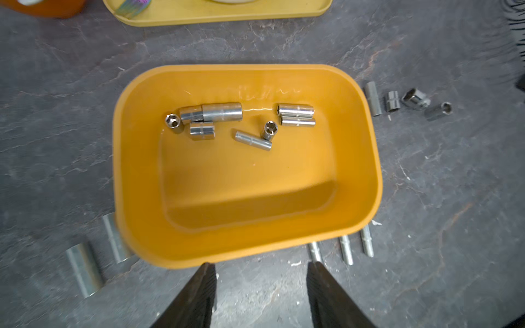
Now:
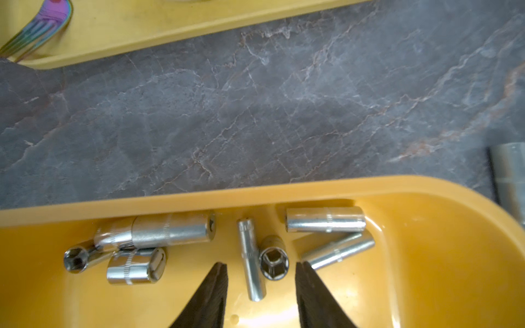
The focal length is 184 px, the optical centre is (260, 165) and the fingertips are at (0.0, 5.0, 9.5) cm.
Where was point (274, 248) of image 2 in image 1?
[274, 120]
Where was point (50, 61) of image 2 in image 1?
[142, 22]
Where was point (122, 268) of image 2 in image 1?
[198, 127]
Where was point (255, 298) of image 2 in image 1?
[266, 146]
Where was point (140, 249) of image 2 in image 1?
[204, 122]
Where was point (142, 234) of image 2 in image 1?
[207, 111]
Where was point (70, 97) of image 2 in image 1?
[149, 45]
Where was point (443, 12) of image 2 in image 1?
[342, 27]
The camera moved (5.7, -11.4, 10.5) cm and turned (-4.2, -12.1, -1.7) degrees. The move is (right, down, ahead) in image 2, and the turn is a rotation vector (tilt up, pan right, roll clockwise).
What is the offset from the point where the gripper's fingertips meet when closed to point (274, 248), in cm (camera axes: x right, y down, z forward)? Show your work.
In image 1: (274, 120)
Lens distortion: small
Corrected for the turn = (274, 120) rotated by (4.2, 12.1, 1.7) degrees = (317, 104)
Parallax in y = 104 - 248 = -144 px
Pixels from centre = 104 - 165 = -61 px
Depth = (focal length * move down - pixels from centre * move ahead) / parallax = (184 * (-11.4) - (-61) * 10.5) / (-144) = (-2097.6 - (-640.5)) / (-144) = -1457.1 / (-144) = 10.1 cm
Right of the camera: about 0.8 cm
Down from the camera: about 4.3 cm
Offset = (right, down, depth) - fingertips = (0.8, 4.3, 10.1) - (0.0, 5.0, 9.5) = (0.8, -0.7, 0.6) cm
Between the fingers? maybe
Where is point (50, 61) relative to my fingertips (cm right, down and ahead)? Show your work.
In image 1: (142, 22)
Lens distortion: small
Corrected for the turn = (142, 22) rotated by (4.2, 12.1, 1.7) degrees = (190, 13)
Parallax in x = 190 - 50 = 140 px
Pixels from centre = 190 - 260 = -70 px
Depth = (focal length * move right - pixels from centre * move ahead) / parallax = (184 * 5.7 - (-70) * 10.5) / 140 = (1048.8 - (-735)) / 140 = 1783.8 / 140 = 12.7 cm
Right of the camera: about -14.6 cm
Down from the camera: about -6.8 cm
Offset = (right, down, depth) - fingertips = (-14.6, -6.8, 12.7) - (0.0, 5.0, 9.5) = (-14.6, -11.8, 3.2) cm
Between the fingers? no
